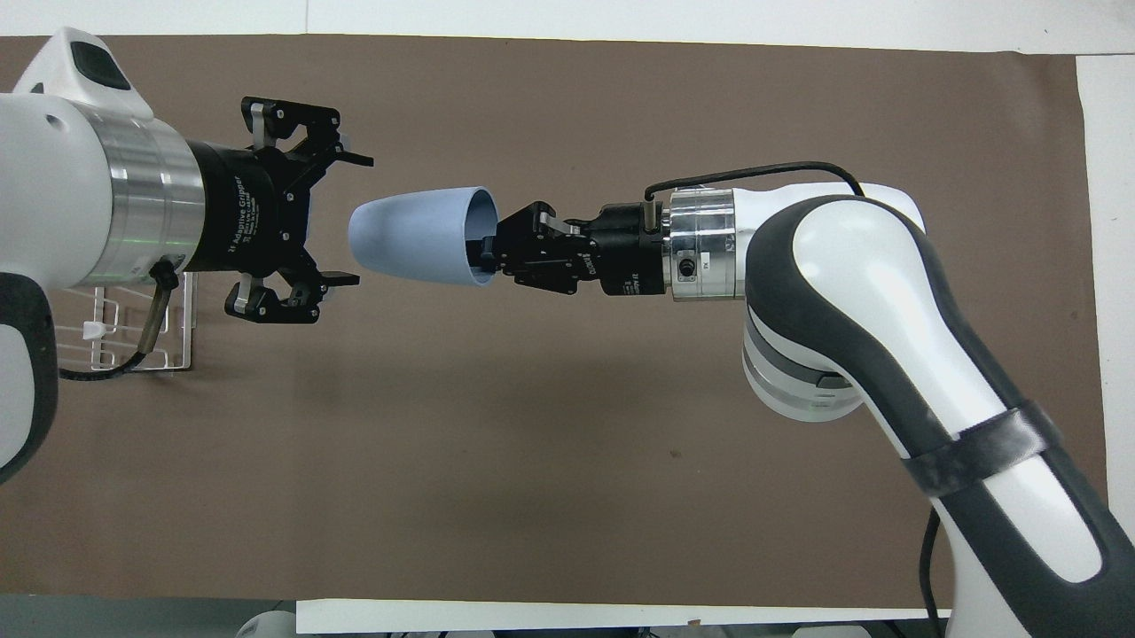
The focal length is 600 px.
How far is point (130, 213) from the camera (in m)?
0.272
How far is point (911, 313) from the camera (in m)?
0.305
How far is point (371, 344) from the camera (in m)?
0.848
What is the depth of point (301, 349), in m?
0.839
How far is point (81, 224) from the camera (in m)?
0.256
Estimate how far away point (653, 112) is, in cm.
88.2
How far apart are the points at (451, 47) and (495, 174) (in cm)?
19.8
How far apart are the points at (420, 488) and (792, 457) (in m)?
0.518
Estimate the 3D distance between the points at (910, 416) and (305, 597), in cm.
80.6
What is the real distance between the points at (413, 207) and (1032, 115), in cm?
92.4
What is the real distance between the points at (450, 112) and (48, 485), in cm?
75.6
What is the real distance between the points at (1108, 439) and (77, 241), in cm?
114.5
